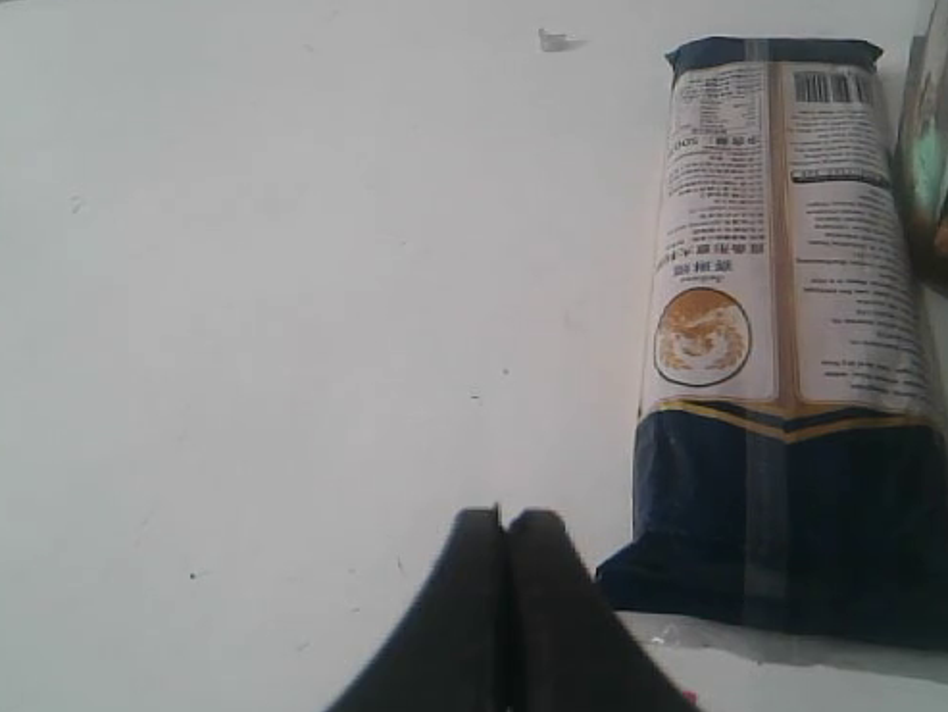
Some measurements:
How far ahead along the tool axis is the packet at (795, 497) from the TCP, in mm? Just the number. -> 110
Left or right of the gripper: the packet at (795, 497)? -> right
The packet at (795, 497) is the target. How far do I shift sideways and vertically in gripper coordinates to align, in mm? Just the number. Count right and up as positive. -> 75, -54
